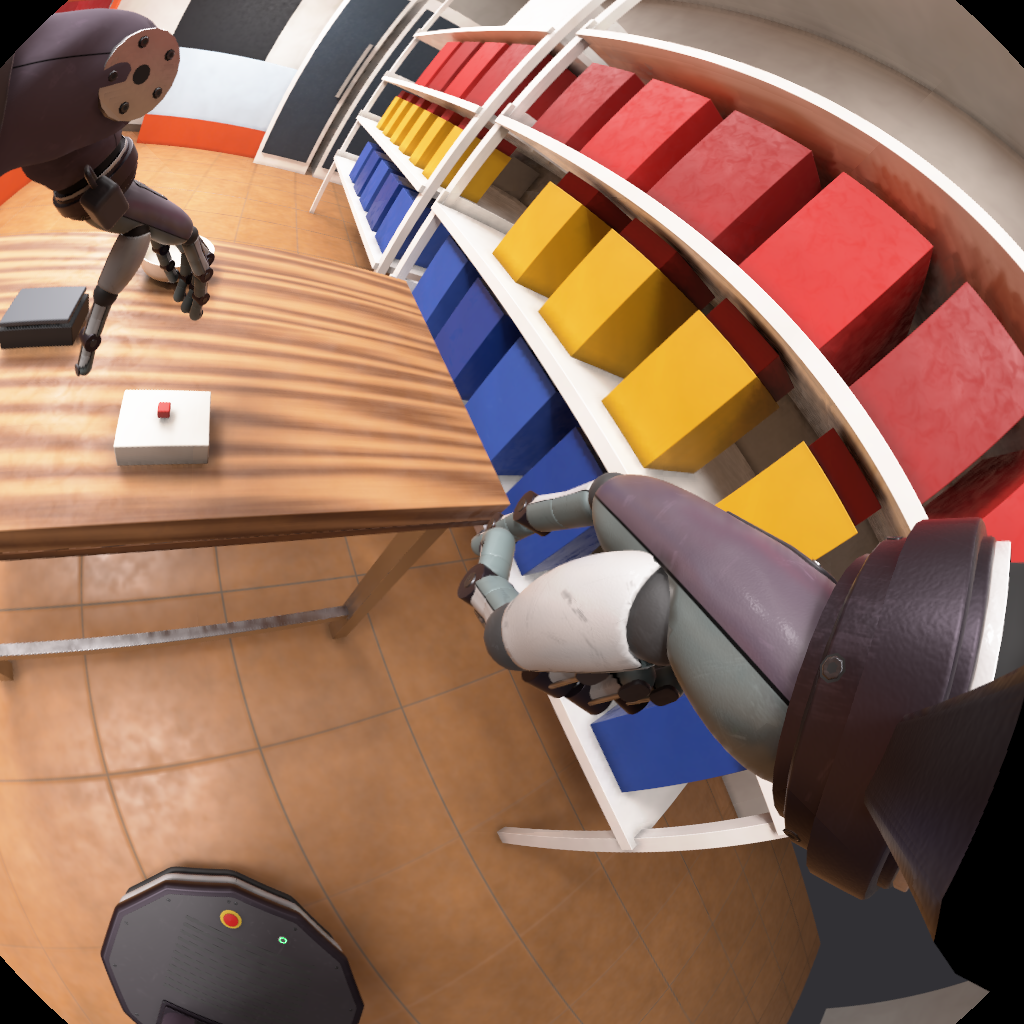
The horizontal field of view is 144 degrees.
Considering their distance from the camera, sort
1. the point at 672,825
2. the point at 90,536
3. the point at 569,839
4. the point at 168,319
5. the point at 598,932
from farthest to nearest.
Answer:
the point at 672,825
the point at 598,932
the point at 569,839
the point at 168,319
the point at 90,536

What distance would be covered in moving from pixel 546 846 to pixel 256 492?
1206 millimetres

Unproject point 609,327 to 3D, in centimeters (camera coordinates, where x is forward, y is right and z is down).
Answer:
(84.4, 22.1, -41.8)

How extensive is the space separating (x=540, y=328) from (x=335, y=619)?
0.922 metres

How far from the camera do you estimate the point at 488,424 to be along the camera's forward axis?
3.471ft

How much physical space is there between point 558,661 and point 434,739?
1.323 metres

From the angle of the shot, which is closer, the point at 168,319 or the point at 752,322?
the point at 168,319

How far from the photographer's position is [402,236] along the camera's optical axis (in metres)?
1.381

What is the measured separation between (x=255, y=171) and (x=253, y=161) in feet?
1.197

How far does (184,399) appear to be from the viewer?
0.368 meters

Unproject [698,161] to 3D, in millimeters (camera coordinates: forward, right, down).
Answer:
(577, 397, -747)

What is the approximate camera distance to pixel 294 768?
872 millimetres

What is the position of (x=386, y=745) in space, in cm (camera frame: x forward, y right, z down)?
(107.8, -38.7, 72.1)

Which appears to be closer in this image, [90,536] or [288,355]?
[90,536]

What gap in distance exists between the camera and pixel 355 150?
3050 mm

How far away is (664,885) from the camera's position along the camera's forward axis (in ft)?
4.088

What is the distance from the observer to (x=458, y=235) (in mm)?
1052

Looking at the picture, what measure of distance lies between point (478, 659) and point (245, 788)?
0.943 m

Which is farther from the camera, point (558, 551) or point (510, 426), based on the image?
point (510, 426)

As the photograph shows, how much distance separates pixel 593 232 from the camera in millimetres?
921

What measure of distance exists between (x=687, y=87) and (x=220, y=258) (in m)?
1.275

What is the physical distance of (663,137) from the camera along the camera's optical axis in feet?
2.021

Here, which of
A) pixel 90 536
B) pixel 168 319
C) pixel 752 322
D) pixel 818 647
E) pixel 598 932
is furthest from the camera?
pixel 598 932
